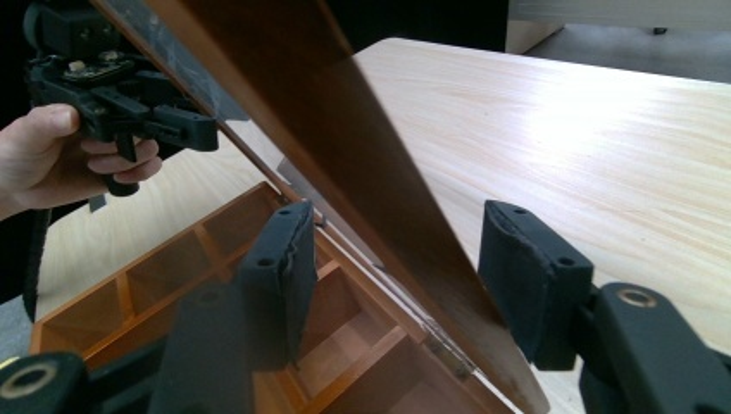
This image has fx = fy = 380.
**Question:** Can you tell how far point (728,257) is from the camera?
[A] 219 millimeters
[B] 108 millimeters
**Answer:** A

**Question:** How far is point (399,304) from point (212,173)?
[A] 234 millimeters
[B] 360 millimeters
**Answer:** B

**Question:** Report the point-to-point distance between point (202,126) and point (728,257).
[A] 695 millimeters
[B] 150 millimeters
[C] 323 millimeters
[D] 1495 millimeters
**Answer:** C

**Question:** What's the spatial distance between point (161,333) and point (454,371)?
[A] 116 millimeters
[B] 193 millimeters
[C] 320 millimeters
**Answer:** B

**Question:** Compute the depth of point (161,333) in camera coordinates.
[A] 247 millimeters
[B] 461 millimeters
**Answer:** A

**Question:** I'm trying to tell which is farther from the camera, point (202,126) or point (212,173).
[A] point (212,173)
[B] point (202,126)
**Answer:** A

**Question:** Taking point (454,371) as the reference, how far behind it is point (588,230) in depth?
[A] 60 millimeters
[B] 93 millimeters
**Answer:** B

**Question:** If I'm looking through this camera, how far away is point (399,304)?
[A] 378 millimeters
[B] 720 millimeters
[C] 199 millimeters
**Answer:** C

